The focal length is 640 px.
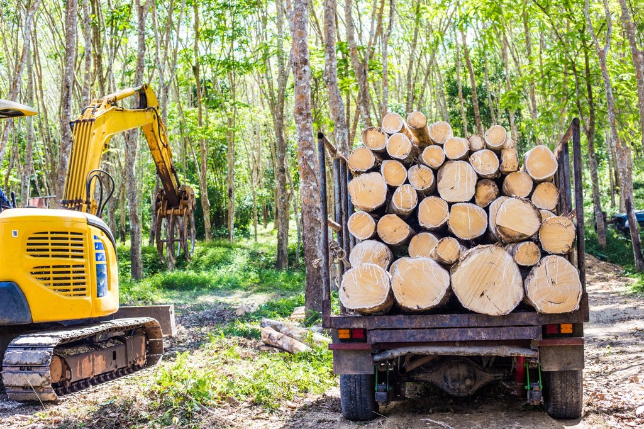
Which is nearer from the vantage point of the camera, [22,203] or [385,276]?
[385,276]

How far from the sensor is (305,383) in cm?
696

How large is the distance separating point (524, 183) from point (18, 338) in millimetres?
5244

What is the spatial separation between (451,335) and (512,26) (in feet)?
81.8

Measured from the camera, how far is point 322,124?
19.5 m

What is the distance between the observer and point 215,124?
80.3 feet

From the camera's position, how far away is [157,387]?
21.5 feet

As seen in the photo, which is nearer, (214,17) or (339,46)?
(339,46)

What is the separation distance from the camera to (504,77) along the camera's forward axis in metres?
30.6

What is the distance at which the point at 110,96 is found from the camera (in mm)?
8328

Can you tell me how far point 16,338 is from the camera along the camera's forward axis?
22.4ft

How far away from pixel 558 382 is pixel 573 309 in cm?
76

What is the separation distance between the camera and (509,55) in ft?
136

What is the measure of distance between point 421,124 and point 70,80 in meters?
10.5

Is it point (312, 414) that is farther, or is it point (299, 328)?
point (299, 328)

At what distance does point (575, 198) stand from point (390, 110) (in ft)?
56.7

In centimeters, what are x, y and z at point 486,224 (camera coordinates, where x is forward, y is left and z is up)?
(561, -145, -9)

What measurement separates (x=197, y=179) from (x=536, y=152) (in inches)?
1059

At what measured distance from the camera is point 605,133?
3184 cm

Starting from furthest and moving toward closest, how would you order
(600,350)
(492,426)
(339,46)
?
(339,46)
(600,350)
(492,426)

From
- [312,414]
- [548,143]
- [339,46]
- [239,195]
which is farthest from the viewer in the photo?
[239,195]

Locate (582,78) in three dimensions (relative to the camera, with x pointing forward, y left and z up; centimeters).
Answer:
(1884, -771, 404)

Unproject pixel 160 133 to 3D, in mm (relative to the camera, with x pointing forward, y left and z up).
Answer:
(9133, 2328, 1162)
